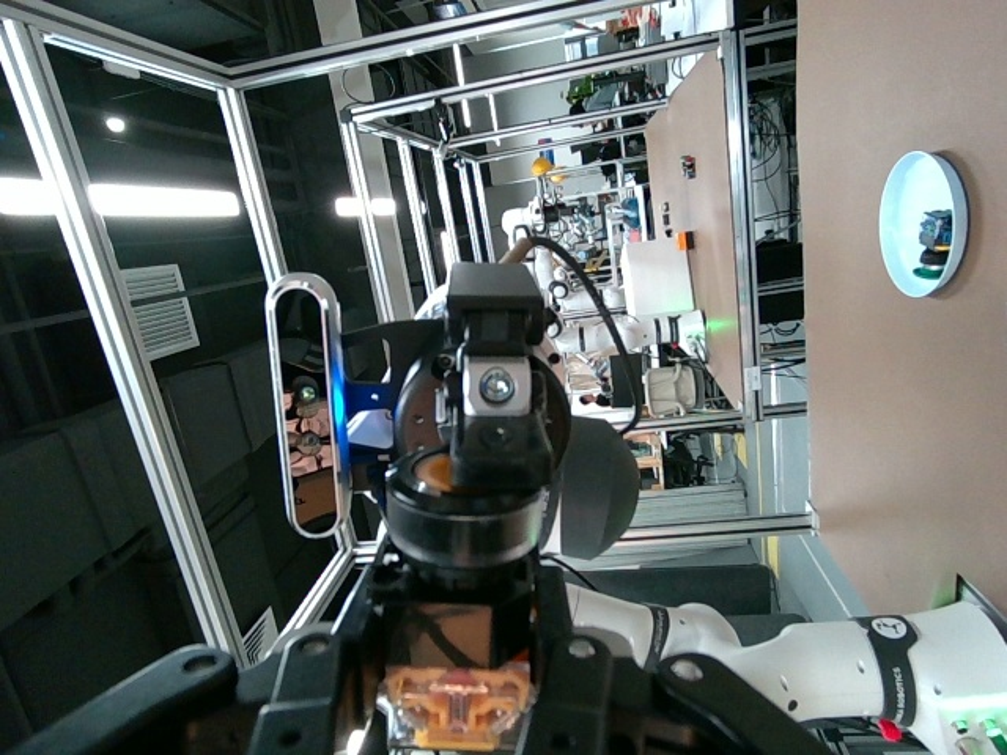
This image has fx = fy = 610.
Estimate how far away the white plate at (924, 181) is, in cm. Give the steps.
Physical size: about 17.6 cm
Edges: (923, 153), (923, 296)
Apparent size = 296 - 153 = 143 px
Depth = focal length * physical size / apparent size = 610 * 17.6 / 143 = 75.1 cm
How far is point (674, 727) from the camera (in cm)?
10.2
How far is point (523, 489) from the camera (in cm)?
13.4
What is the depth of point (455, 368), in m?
0.169
